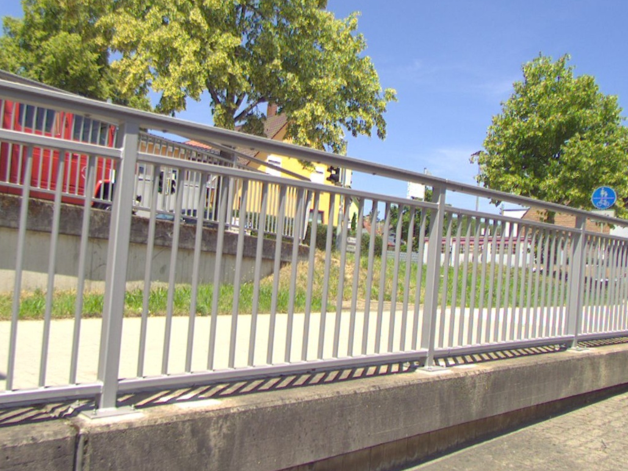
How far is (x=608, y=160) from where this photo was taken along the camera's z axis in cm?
2179

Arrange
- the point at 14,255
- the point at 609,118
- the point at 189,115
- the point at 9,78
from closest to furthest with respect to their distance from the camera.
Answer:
1. the point at 9,78
2. the point at 189,115
3. the point at 14,255
4. the point at 609,118

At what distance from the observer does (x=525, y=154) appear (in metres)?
24.0

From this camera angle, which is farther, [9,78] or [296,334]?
[296,334]

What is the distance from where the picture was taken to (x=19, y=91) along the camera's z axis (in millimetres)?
2255

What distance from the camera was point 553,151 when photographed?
23596mm

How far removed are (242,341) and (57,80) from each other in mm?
3383

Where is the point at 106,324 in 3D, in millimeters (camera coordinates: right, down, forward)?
(-2030, 840, 5709)

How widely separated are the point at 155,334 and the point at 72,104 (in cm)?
334

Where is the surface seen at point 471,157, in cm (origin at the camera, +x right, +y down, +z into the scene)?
(589, -284, 2396)

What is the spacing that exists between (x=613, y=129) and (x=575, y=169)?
2416 mm

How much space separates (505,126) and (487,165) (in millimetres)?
1938

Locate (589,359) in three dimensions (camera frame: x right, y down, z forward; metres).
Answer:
(2.48, 1.10, 5.76)

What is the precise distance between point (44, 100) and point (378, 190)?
2.11 metres

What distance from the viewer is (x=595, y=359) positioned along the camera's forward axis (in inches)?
232

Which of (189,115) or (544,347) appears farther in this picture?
(544,347)

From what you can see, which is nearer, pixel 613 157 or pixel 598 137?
pixel 613 157

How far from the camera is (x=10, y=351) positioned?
4062mm

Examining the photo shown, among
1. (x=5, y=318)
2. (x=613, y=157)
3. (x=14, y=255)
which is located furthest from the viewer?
(x=613, y=157)

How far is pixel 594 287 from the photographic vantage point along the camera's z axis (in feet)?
20.6

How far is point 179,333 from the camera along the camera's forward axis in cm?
551

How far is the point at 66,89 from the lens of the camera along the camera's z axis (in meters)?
2.34

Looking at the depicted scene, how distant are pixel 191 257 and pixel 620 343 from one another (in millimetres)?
5515
